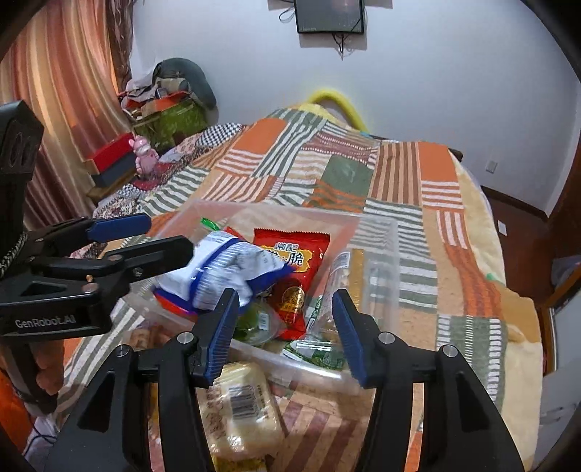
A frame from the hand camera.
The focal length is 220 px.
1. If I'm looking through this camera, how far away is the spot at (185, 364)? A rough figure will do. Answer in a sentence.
The depth is 60 millimetres.
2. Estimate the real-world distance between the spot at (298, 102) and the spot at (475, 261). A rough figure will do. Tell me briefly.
approx 1446 millimetres
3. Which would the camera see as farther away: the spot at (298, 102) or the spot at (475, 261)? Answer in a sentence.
The spot at (298, 102) is the farther one.
